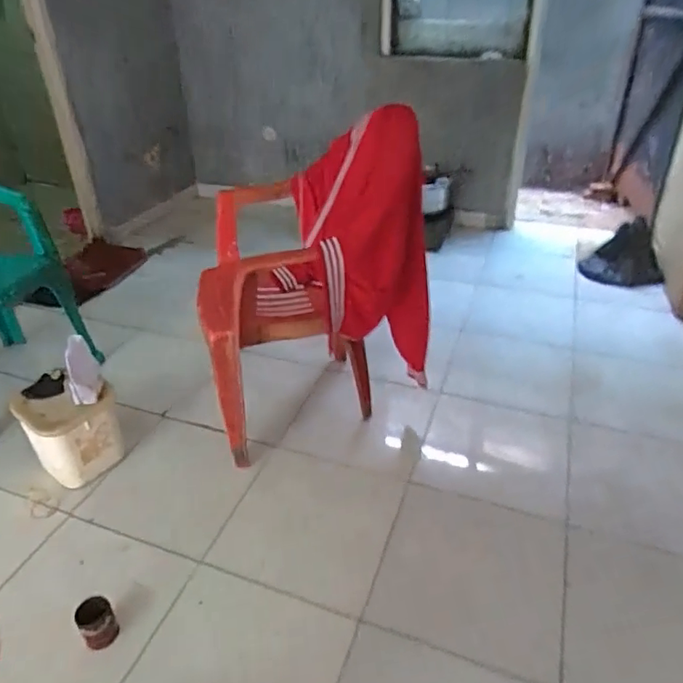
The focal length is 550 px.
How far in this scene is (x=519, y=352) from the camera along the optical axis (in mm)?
1978

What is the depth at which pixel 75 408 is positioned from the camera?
1462mm

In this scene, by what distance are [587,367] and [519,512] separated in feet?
1.78

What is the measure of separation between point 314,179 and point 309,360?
0.65 m

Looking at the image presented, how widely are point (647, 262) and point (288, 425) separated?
1.72 metres

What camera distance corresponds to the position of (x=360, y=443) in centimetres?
165.3

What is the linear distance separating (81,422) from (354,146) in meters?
1.05

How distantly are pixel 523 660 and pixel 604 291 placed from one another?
1.47 metres

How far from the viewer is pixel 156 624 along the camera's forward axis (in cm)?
120.7

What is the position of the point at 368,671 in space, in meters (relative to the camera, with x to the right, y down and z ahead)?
(0.054, 0.658, 1.123)

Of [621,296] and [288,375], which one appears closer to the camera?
[288,375]

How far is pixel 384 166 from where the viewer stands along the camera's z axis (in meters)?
1.56

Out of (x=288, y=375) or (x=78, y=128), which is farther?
(x=78, y=128)

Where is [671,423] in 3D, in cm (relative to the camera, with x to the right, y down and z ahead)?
(109.0, 27.1, 183.9)

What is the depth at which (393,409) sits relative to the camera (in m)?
1.72

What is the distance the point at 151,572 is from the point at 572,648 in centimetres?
94.8

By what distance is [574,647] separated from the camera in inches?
47.24

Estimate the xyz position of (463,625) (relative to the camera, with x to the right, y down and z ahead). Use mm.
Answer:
(338, 784, 1554)

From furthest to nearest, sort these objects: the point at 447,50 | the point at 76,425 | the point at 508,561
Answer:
1. the point at 447,50
2. the point at 508,561
3. the point at 76,425

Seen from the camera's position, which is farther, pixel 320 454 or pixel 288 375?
pixel 288 375

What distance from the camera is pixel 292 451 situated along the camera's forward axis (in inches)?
65.57

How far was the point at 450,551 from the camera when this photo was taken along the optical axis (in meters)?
1.67

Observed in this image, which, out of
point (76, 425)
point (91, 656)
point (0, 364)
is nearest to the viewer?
point (91, 656)
